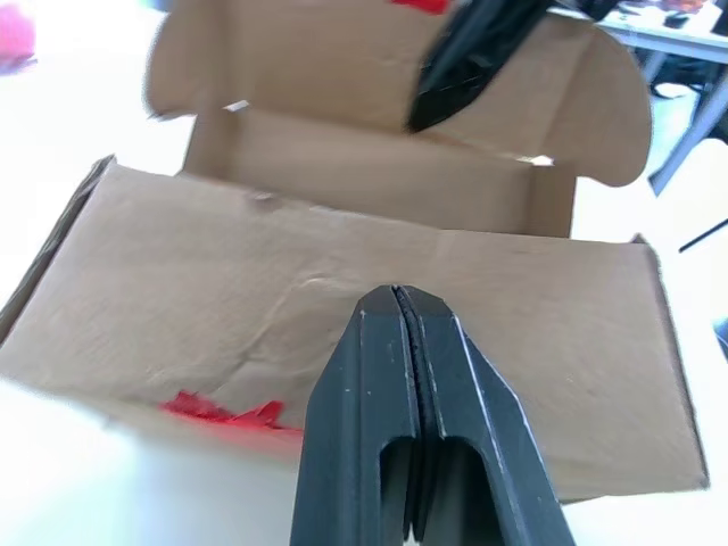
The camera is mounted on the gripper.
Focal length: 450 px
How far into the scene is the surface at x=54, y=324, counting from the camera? 0.098 m
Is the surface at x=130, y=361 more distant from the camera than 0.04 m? yep
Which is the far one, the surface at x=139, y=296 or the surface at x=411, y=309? the surface at x=139, y=296
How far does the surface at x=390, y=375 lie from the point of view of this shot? 0.063 m
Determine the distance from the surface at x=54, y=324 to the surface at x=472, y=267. 0.098 m
